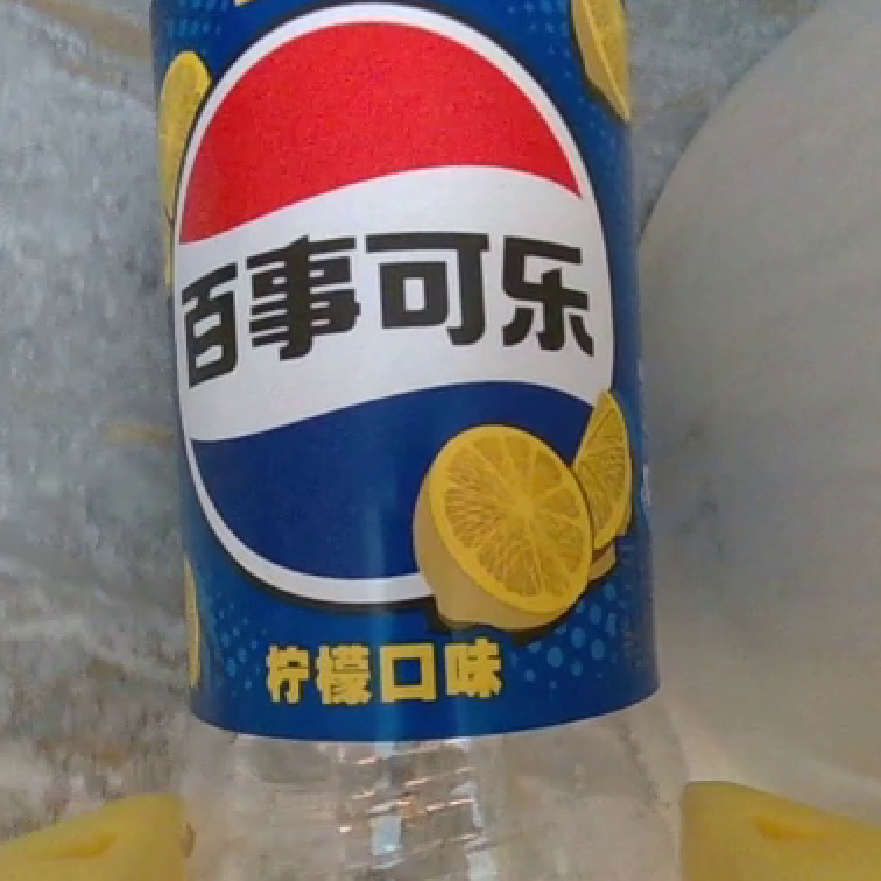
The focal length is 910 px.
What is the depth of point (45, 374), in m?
0.12
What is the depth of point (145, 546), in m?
0.13
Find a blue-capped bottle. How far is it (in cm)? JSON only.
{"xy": [390, 579], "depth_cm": 8.0}
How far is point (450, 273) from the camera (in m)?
0.08
